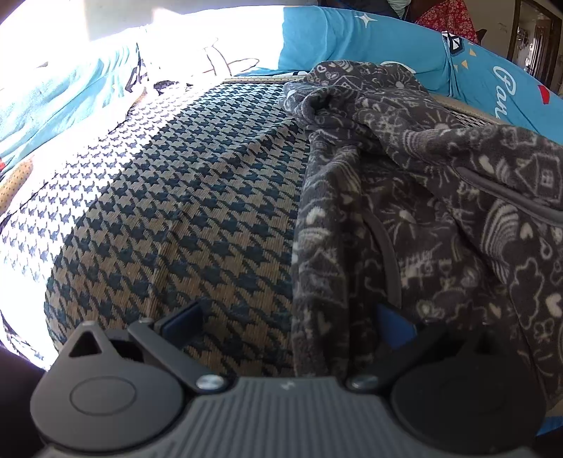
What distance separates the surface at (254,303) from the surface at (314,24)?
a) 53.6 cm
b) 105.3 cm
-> a
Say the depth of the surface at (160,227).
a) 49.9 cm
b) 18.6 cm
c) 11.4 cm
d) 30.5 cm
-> b
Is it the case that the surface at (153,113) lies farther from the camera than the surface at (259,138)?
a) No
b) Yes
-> b
